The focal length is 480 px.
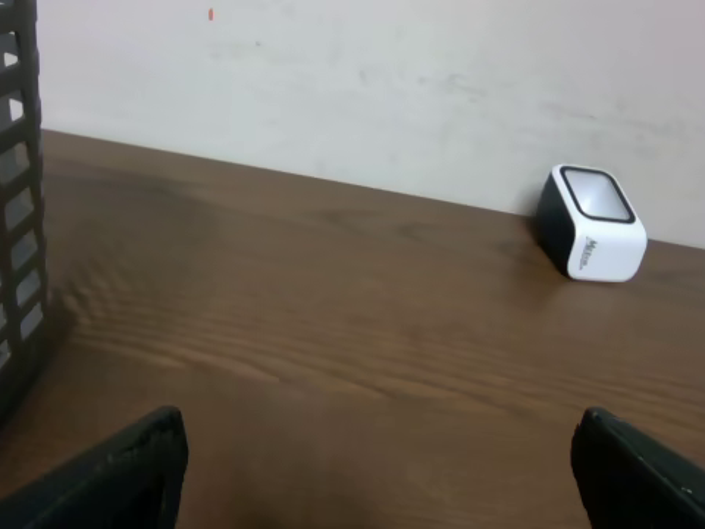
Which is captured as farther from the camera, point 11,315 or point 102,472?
point 11,315

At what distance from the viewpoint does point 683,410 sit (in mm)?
349

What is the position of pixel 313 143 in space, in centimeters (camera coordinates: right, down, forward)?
(-4.7, -14.9, 59.0)

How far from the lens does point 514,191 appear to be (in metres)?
0.599

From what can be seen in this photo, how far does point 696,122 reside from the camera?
1.766 feet

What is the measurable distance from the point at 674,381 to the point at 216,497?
0.361 m

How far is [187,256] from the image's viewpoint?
0.426m

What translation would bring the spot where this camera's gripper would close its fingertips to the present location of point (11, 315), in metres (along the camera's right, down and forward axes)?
(-0.168, -0.009, 0.141)

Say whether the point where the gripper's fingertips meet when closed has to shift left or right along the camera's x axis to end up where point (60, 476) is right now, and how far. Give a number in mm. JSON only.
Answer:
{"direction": "left", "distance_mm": 46}

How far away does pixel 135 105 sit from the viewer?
58.5 cm

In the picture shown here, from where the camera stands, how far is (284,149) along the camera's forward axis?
1.958 feet

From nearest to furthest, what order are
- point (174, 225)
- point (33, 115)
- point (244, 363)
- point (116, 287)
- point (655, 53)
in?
point (33, 115) → point (244, 363) → point (116, 287) → point (174, 225) → point (655, 53)

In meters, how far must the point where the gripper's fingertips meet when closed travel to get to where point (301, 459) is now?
0.197

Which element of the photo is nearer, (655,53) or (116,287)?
(116,287)

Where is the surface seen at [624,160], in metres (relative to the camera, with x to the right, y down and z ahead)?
(0.336, -0.128, 0.568)

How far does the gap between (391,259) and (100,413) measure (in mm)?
280

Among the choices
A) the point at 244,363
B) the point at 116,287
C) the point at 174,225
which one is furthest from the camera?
the point at 174,225

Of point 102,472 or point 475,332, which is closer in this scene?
point 102,472

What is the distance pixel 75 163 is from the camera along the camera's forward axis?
544 mm

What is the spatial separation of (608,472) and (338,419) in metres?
0.237

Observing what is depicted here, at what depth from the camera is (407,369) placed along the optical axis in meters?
0.346

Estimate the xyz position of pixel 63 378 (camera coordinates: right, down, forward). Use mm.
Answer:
(-175, 69, 297)

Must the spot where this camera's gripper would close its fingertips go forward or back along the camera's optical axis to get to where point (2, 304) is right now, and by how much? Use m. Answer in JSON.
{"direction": "forward", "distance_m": 0.134}

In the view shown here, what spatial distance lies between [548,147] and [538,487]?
1.376ft

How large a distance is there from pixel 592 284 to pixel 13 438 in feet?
1.628

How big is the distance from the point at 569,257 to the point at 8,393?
1.530ft

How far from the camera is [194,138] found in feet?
1.970
